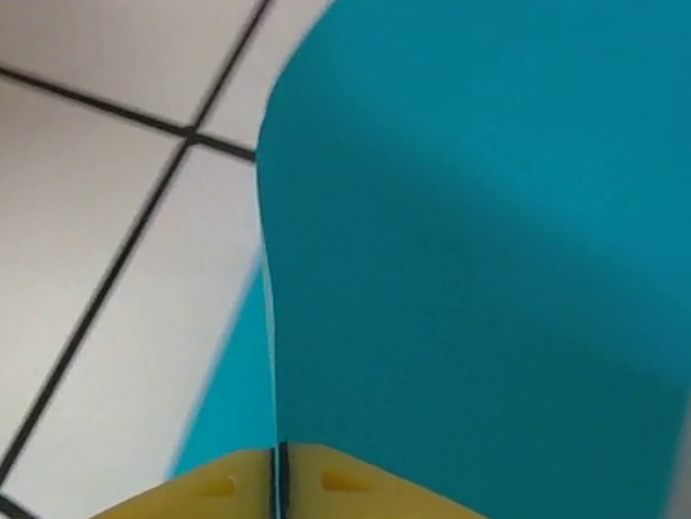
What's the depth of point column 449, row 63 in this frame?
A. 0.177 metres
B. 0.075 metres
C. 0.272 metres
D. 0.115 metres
A. 0.177 metres
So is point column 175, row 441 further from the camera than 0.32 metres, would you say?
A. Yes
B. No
B. No
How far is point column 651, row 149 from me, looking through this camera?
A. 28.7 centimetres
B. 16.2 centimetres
B. 16.2 centimetres
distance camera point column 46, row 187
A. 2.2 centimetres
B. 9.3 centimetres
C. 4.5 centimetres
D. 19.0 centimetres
D. 19.0 centimetres
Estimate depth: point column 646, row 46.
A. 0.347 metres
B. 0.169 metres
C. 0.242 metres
B. 0.169 metres
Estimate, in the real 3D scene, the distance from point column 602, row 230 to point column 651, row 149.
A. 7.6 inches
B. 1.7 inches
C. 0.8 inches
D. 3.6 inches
C. 0.8 inches
